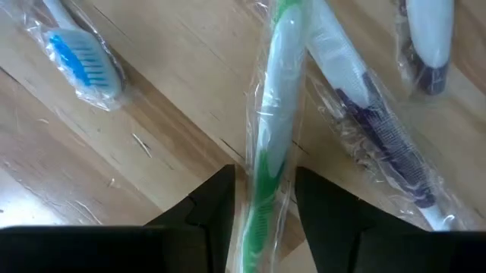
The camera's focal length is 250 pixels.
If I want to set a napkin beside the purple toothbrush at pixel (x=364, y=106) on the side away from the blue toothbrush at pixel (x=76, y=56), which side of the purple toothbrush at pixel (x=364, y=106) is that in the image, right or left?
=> right
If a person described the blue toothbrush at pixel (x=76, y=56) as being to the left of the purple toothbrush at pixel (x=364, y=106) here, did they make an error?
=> no
